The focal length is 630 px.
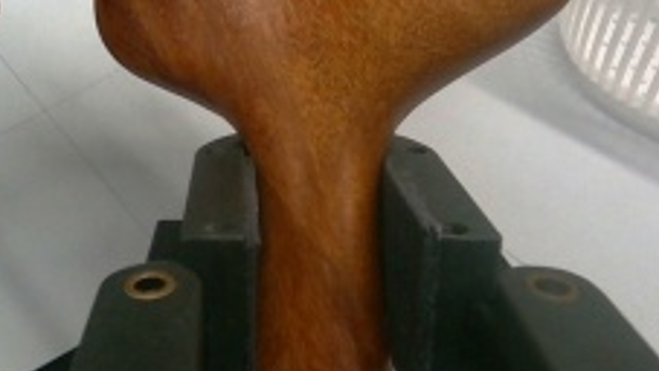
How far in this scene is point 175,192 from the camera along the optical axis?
25.1 cm

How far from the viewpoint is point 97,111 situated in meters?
0.28

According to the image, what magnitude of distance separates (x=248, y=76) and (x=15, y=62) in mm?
267

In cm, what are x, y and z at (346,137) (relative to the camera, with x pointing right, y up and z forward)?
(0.2, 0.6, 8.5)

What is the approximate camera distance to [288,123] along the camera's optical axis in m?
0.08

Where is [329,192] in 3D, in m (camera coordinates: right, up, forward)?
(0.000, -0.001, 0.082)

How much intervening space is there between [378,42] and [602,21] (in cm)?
20.8

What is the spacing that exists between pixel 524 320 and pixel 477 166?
0.646ft

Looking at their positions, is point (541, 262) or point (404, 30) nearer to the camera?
point (404, 30)

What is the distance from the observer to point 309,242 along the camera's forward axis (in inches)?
3.15

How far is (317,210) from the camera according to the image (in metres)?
0.08

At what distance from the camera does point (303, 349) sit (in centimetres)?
7.9

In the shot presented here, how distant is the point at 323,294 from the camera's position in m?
0.08

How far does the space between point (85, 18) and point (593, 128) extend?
25.3 cm

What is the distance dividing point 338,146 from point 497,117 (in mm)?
204

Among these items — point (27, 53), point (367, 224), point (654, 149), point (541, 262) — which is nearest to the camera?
point (367, 224)

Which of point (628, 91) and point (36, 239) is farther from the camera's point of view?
point (628, 91)

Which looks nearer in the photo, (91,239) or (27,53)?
(91,239)

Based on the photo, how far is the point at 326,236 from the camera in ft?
0.26

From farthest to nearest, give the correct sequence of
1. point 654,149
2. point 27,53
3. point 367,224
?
point 27,53, point 654,149, point 367,224

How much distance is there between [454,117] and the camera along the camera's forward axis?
27.4 centimetres

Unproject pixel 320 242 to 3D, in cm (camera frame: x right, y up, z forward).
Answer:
(-0.1, -0.7, 8.0)

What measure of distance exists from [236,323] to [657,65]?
22.7 centimetres
